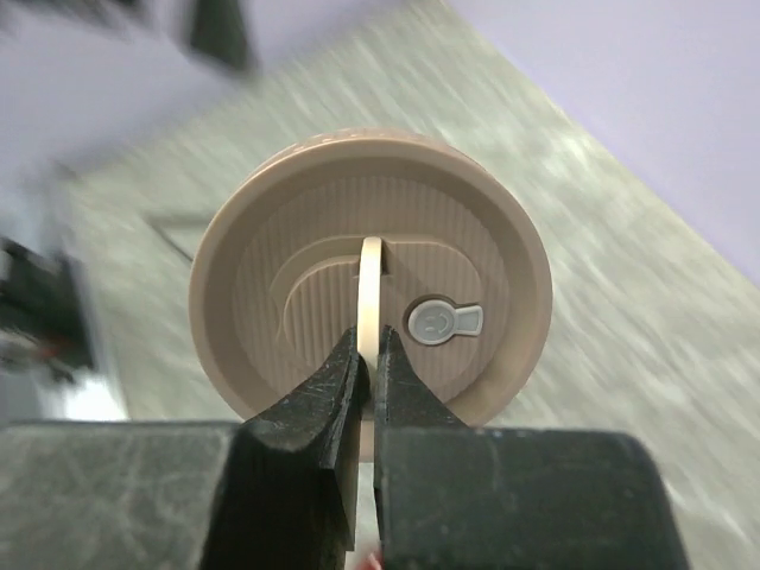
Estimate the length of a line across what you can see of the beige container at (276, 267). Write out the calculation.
Physical size ≈ 10.5 cm
Opposite edges: (193, 269), (550, 281)
Apparent size = sqrt((550 - 193)^2 + (281 - 269)^2) = 357 px
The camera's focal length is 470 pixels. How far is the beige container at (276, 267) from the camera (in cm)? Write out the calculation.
Depth = focal length * physical size / apparent size = 470 * 10.5 / 357 = 13.8 cm
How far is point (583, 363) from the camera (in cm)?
50.9
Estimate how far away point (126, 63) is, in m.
0.702
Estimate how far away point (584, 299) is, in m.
0.539
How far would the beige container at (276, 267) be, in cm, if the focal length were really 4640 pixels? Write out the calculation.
Depth = focal length * physical size / apparent size = 4640 * 10.5 / 357 = 136.5 cm
